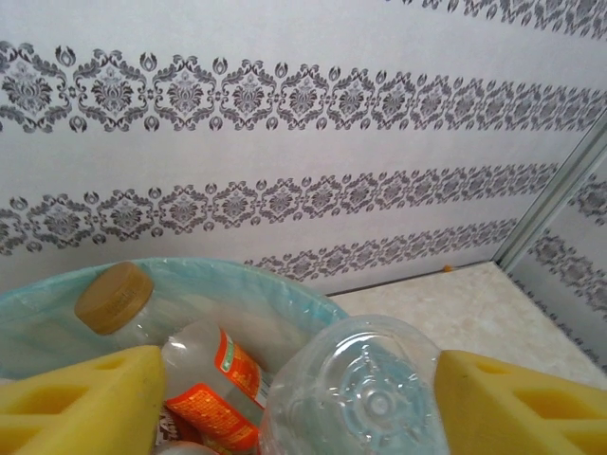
gripper tip distance to the light blue-green plastic bag at x=51, y=343 = 18.8 cm
